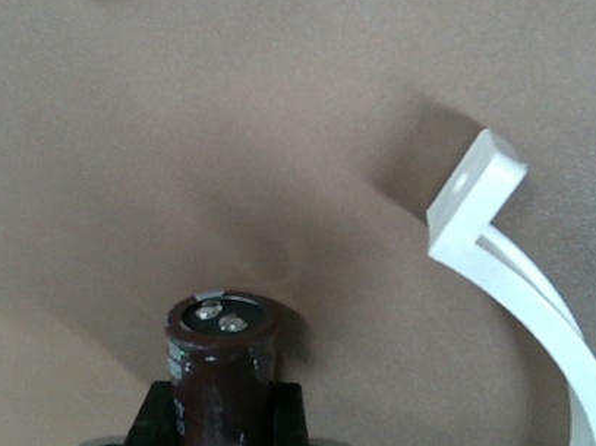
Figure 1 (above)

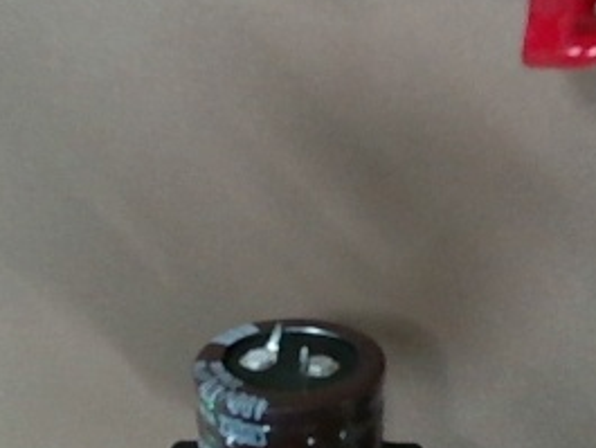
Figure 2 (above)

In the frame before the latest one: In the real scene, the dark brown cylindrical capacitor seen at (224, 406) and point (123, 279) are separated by 5.1 cm, point to point.
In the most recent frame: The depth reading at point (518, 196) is 15.0 cm.
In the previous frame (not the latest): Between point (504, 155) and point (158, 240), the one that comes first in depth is point (504, 155).
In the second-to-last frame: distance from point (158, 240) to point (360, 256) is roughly 5.7 cm
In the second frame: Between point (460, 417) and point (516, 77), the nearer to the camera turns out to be point (516, 77).
